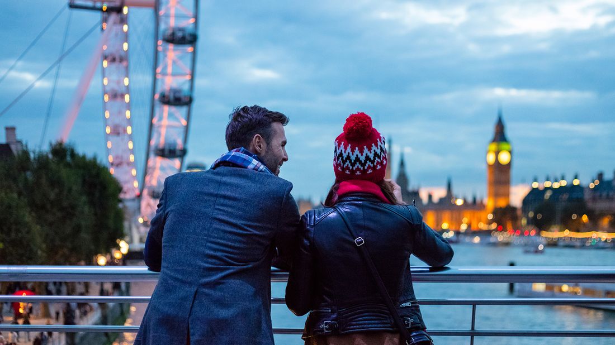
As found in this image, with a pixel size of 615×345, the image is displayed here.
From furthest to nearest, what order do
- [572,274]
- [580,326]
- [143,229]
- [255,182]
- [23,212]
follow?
[143,229] → [580,326] → [23,212] → [572,274] → [255,182]

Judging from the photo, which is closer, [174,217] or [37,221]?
[174,217]

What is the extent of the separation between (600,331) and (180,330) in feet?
6.08

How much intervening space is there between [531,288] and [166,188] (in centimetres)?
3911

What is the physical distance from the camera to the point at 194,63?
1487 inches

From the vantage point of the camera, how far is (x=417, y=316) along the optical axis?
7.55 ft

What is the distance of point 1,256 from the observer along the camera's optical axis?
779 inches

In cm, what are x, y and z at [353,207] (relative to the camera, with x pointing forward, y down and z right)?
(229, 10, 13)

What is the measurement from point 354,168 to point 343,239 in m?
0.22

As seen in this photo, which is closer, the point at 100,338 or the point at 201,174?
the point at 201,174

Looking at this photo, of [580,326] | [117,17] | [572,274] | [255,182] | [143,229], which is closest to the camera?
[255,182]

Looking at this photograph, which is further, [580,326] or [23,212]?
[580,326]

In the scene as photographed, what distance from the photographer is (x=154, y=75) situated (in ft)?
123

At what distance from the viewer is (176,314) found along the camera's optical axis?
2.10 metres

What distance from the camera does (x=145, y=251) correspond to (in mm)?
2529

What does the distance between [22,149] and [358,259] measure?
24.3m

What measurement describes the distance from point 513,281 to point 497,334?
0.30 metres

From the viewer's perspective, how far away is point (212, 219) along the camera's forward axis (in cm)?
216

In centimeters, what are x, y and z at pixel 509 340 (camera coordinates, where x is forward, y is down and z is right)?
(1641, 356, 428)

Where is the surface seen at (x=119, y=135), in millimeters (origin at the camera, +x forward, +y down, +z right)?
(43188, -2074, -10463)

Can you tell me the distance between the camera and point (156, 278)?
2859 millimetres

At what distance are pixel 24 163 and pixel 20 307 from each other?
20.1 metres

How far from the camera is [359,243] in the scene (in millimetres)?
2227
